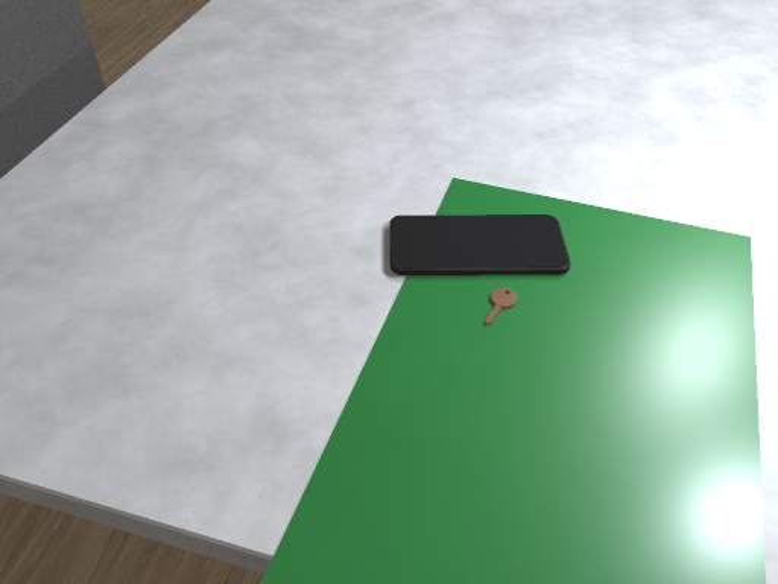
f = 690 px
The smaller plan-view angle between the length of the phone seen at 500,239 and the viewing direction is 89°.
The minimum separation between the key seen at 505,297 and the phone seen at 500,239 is 17 mm.
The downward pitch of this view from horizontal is 45°.
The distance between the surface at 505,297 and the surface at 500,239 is 67 mm.
